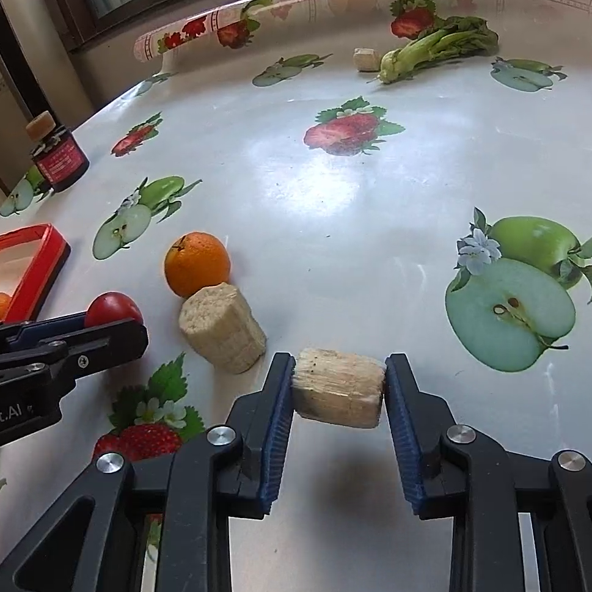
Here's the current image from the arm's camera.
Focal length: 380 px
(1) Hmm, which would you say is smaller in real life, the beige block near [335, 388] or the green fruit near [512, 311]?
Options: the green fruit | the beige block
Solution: the beige block
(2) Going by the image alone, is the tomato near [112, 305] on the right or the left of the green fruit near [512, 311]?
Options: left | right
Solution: left
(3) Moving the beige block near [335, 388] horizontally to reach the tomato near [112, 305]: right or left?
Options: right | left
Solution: left
